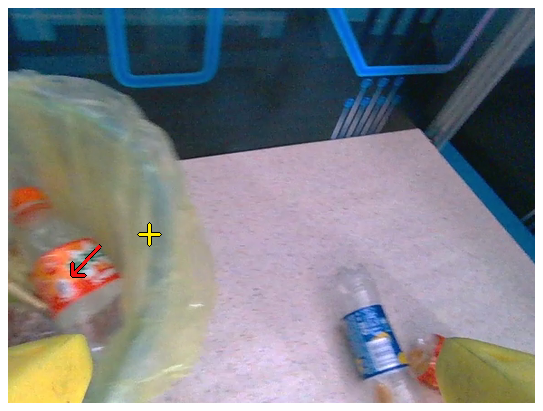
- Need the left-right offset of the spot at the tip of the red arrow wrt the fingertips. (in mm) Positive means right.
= -134
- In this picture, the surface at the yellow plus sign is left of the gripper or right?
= left
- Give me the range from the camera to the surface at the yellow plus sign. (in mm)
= 182
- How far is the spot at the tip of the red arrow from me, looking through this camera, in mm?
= 247
